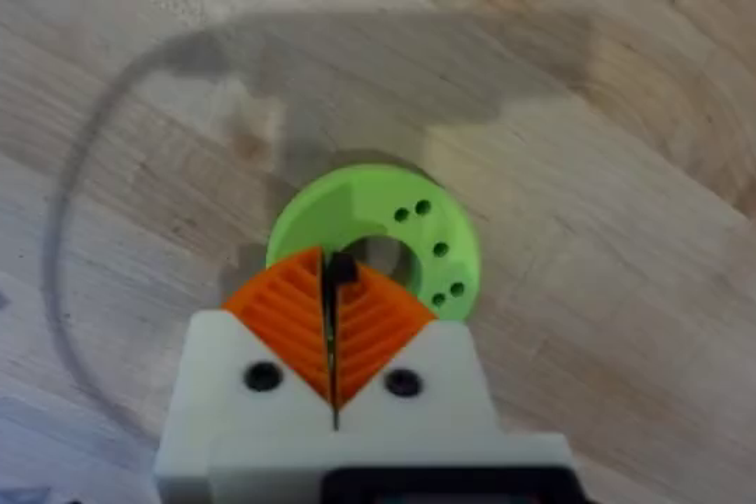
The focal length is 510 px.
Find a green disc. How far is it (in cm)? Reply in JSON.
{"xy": [430, 241], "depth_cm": 19.5}
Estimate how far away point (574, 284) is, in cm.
23.4
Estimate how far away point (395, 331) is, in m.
0.163
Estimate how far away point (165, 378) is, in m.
0.231
